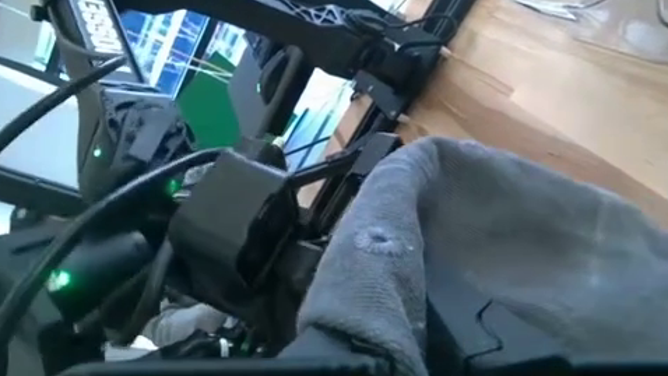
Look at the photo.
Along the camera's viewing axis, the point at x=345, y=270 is 3.2 inches out.
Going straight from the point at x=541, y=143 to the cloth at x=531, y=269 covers 12.7 inches.
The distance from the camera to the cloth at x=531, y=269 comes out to 5.7 inches.
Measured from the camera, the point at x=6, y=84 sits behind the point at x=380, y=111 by 92.9 inches.
